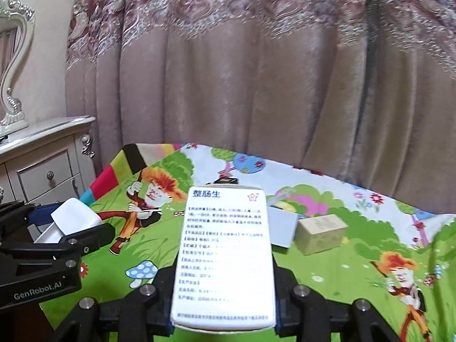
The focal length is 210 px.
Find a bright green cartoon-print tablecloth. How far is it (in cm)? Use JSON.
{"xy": [342, 275], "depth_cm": 31.5}
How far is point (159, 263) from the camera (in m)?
0.326
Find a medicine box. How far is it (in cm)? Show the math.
Pixel: (224, 251)
Edges: (177, 258), (272, 258)
Size in the image = 272 - 177 = 95 px
True size: about 3.9 cm
Depth = focal length * true size / size in the image = 210 * 3.9 / 95 = 8.6 cm
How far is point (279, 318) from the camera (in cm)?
6.8
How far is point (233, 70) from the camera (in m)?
0.549
